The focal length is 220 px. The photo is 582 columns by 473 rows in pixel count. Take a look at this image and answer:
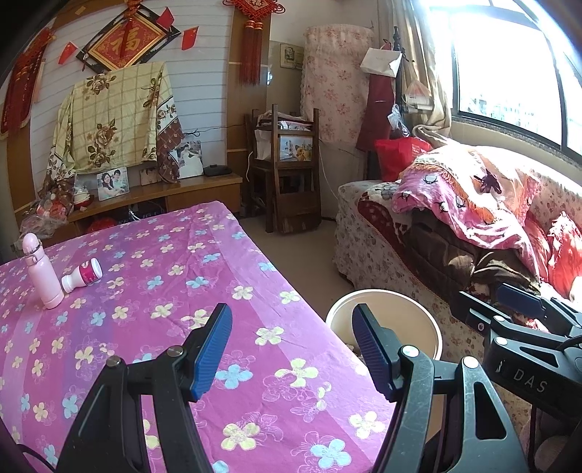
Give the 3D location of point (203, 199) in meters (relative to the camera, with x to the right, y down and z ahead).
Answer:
(-0.591, -0.343, 1.412)

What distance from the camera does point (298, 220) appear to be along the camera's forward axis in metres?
1.581

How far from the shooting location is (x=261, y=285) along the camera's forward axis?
39.9cm

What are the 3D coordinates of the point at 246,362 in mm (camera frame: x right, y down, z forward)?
(-56, 144, 255)

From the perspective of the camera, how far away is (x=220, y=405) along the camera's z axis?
0.652ft

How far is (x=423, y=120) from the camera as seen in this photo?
1.197 metres

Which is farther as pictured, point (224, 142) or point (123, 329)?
point (224, 142)

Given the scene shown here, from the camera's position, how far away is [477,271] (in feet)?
1.564

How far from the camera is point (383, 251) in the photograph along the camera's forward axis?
2.636ft

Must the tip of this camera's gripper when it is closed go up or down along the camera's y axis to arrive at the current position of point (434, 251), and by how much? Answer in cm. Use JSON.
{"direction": "up", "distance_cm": 3.0}

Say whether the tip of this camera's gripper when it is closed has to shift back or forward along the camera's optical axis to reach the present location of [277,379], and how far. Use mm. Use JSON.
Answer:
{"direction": "forward", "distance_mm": 106}

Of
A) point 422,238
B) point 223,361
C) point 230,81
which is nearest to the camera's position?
point 223,361

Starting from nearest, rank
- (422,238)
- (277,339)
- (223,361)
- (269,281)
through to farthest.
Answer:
(223,361), (277,339), (269,281), (422,238)

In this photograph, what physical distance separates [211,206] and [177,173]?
926 mm

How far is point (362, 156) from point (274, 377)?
166.5 centimetres

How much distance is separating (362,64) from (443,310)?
1.504 metres

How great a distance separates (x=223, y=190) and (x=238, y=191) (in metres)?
0.110

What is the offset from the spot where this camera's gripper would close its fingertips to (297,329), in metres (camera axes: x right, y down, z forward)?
(0.010, 0.080, 0.180)

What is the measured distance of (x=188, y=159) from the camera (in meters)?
1.482

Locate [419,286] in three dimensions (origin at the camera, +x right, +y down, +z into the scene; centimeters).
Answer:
(43.4, 12.4, 65.9)

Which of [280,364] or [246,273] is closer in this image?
[280,364]

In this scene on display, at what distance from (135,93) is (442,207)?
5.930ft

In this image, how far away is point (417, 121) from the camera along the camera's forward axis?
1.241 m

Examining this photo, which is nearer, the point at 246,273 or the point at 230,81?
the point at 246,273

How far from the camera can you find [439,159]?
2.073 feet

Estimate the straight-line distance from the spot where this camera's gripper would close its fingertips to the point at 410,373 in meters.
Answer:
0.081

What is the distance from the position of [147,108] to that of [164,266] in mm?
1358
